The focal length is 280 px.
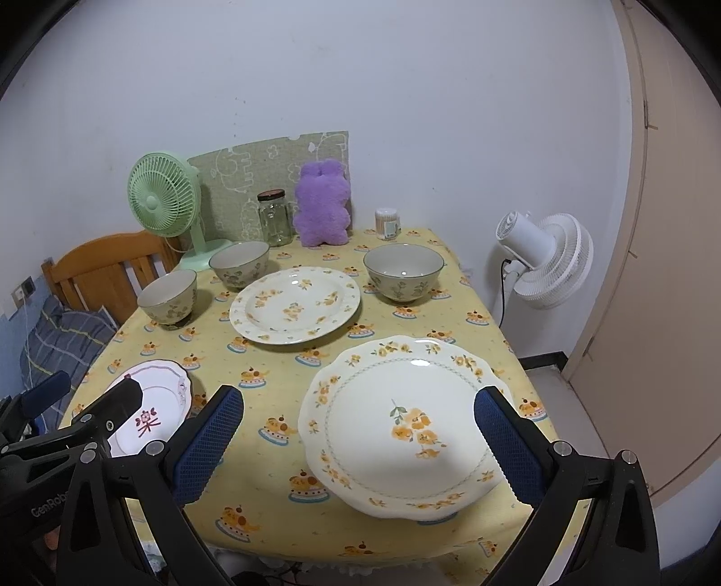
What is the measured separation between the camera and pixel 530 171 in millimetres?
653

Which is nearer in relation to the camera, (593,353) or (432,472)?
(432,472)

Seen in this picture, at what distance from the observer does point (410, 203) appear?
0.722 metres

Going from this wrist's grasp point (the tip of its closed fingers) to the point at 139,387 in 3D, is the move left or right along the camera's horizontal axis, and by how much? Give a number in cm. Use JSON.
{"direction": "left", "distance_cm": 12.5}

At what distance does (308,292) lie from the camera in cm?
47.6

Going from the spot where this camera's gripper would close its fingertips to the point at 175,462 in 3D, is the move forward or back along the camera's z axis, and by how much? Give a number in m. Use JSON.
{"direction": "back", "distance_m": 0.071}

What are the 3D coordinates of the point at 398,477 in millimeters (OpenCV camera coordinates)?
(36, 151, 215)

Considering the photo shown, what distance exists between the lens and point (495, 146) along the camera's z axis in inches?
24.40

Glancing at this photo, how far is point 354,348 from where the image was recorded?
1.051 feet

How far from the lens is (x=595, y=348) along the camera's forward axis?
882 millimetres

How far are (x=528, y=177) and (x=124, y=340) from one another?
43.79 inches

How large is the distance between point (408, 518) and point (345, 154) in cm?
73.9

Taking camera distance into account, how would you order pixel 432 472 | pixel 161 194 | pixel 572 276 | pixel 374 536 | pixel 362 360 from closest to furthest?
pixel 374 536, pixel 432 472, pixel 362 360, pixel 161 194, pixel 572 276

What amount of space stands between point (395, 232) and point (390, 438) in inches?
21.24

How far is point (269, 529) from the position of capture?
0.581 ft

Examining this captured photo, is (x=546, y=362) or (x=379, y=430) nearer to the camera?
(x=379, y=430)

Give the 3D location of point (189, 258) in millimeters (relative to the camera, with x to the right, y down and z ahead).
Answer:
(-450, -135, 637)

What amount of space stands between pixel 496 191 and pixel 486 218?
0.298 feet

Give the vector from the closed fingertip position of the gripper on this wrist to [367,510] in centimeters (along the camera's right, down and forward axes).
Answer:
(0.5, 11.7, 4.3)

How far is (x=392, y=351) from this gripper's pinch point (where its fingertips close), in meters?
0.201

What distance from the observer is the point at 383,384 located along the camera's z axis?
306 mm

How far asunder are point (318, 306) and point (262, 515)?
0.320 m

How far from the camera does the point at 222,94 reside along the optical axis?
50.6cm

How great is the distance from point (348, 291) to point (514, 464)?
0.373m

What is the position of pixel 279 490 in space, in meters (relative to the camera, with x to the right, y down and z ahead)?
(-0.074, 0.169, 0.211)

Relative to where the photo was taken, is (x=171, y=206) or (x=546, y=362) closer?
(x=171, y=206)

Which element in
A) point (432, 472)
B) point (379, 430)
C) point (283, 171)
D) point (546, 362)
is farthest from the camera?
point (546, 362)
